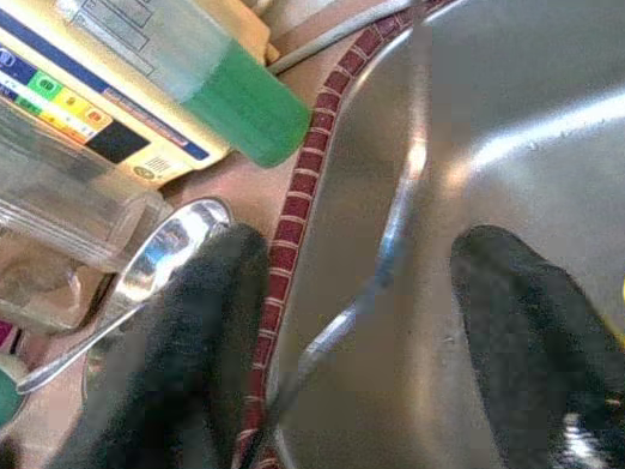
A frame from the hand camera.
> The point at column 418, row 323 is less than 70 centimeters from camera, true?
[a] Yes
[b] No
[a] Yes
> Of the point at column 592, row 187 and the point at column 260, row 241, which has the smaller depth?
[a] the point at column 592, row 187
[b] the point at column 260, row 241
[b] the point at column 260, row 241
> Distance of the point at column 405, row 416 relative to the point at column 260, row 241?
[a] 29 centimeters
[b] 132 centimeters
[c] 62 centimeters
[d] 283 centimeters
[a] 29 centimeters
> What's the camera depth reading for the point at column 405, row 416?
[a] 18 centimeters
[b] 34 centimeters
[b] 34 centimeters
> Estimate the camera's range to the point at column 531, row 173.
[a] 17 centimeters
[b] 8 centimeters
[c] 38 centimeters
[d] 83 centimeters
[c] 38 centimeters
